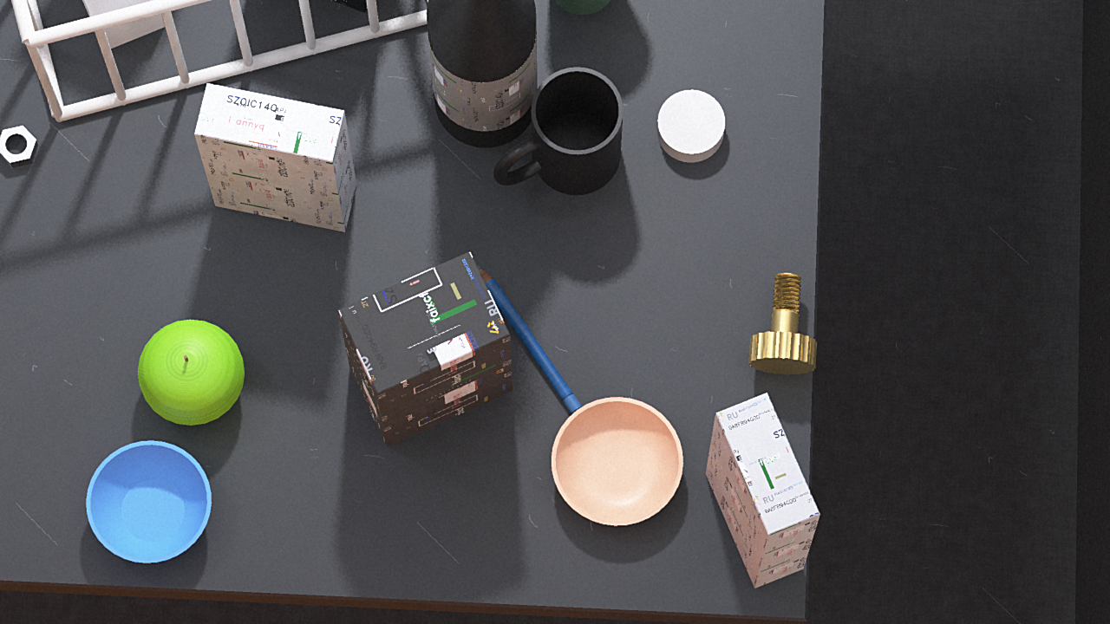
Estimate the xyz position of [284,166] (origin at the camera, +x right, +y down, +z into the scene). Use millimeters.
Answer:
(-189, -101, 2702)

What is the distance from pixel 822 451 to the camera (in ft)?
12.290

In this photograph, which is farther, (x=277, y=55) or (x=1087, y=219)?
(x=1087, y=219)

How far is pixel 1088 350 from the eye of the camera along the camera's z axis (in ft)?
12.119

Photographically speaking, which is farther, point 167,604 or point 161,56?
point 167,604

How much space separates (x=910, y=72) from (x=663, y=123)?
1058 millimetres

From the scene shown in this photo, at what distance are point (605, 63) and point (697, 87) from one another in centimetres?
7.0

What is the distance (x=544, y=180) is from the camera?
2.839 m

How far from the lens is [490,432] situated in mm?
2792

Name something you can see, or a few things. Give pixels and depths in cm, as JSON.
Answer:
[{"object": "bowl", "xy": [617, 461], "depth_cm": 278.2}]

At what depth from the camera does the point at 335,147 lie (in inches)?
105.06

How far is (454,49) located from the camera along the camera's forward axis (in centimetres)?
266.3

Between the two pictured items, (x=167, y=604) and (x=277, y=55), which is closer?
(x=277, y=55)

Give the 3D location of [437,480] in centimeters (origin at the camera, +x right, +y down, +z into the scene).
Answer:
(-8.4, 12.1, 278.2)

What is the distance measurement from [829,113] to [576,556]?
3.805 feet

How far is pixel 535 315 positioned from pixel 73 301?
1.104ft

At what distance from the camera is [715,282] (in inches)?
111.08

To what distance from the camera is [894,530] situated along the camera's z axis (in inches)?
146.66
